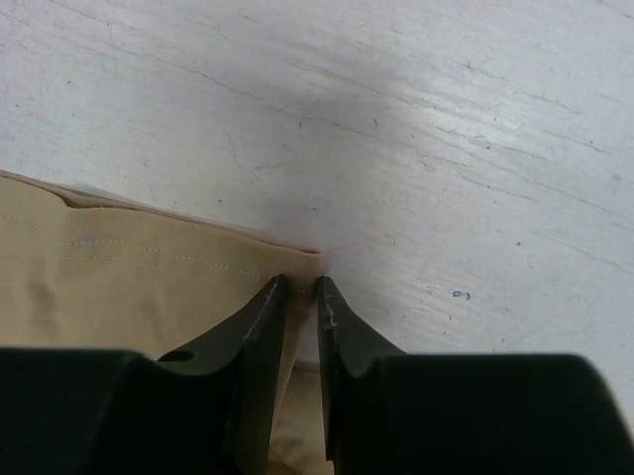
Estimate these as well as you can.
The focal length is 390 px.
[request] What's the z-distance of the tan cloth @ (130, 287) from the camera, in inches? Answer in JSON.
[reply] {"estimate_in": 5.9}
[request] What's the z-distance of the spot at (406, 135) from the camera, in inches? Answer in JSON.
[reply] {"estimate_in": 5.1}
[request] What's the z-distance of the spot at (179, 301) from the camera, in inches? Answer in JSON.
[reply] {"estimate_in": 6.0}
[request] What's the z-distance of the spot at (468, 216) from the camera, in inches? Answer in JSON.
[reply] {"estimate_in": 5.4}
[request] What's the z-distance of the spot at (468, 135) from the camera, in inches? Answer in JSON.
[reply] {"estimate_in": 5.1}
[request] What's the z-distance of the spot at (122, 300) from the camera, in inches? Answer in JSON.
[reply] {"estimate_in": 6.0}
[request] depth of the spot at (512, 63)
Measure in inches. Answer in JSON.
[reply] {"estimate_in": 4.8}
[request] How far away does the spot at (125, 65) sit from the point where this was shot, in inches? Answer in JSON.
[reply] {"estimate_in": 5.1}
